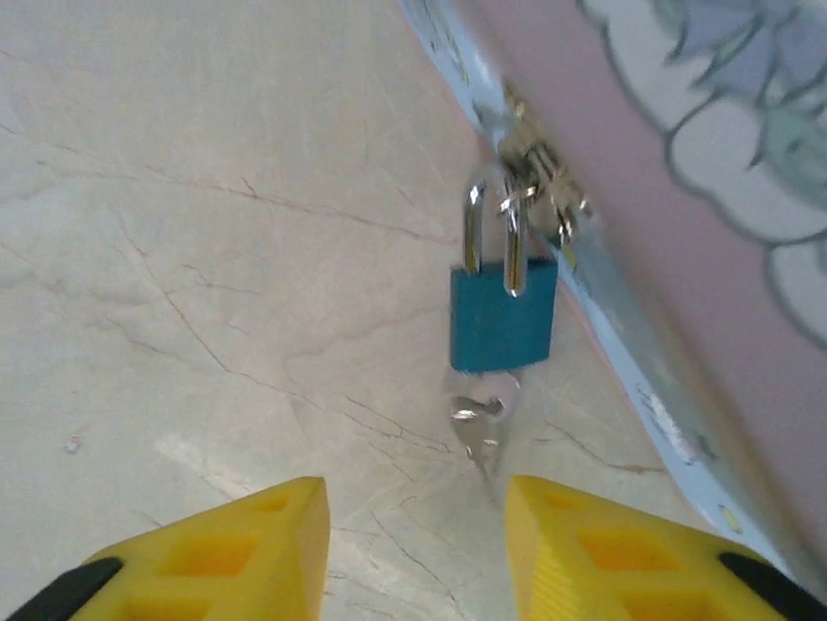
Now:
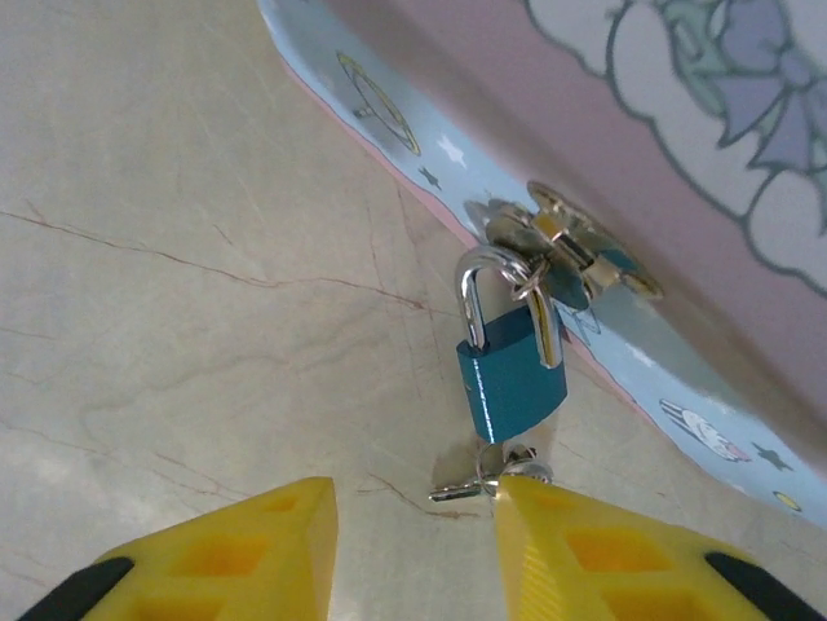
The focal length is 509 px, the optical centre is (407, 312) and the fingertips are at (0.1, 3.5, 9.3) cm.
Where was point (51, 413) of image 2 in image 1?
[258, 359]
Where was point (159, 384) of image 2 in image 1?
[349, 334]
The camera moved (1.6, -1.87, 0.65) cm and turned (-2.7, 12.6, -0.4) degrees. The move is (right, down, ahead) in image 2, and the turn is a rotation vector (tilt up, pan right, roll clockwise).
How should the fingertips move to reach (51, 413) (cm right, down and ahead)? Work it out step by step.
Same point in image 1: (258, 359)
Lens distortion: small
Corrected for the turn = (258, 359) rotated by (2.7, -12.6, 0.4) degrees = (126, 337)
Disparity in y = 337 − 413 = -76 px
Pixels from centre = 337 − 312 = 25 px
Depth = (focal length × move down − pixels from centre × move ahead) ÷ disparity = (509 × (-1.87) − 25 × 0.65) ÷ (-76) = (-951.83 − 16.25) ÷ (-76) = -968.08 ÷ (-76) = 12.7 cm
Right of the camera = (x − centre x) × depth ÷ focal length = (51 − 407) × 12.7 ÷ 509 = -8.9 cm
Down from the camera = (y − centre y) × depth ÷ focal length = (413 − 312) × 12.7 ÷ 509 = 2.5 cm
Offset = (right, down, depth) − fingertips = (-8.9, 2.5, 12.7) − (0.1, 3.5, 9.3) = (-9.0, -1.0, 3.4) cm
Between the fingers? no
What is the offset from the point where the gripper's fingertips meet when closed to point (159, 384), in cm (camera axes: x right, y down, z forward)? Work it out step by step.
Same point in image 1: (349, 334)
Lens distortion: small
Corrected for the turn = (349, 334) rotated by (2.7, -12.6, 0.4) degrees = (231, 310)
Disparity in y = 310 − 384 = -74 px
Pixels from centre = 310 − 312 = -2 px
Depth = (focal length × move down − pixels from centre × move ahead) ÷ disparity = (509 × (-1.87) − (-2) × 0.65) ÷ (-74) = (-951.83 − (-1.3)) ÷ (-74) = -950.53 ÷ (-74) = 12.8 cm
Right of the camera = (x − centre x) × depth ÷ focal length = (159 − 407) × 12.8 ÷ 509 = -6.2 cm
Down from the camera = (y − centre y) × depth ÷ focal length = (384 − 312) × 12.8 ÷ 509 = 1.8 cm
Offset = (right, down, depth) − fingertips = (-6.2, 1.8, 12.8) − (0.1, 3.5, 9.3) = (-6.3, -1.7, 3.5) cm
Between the fingers? no
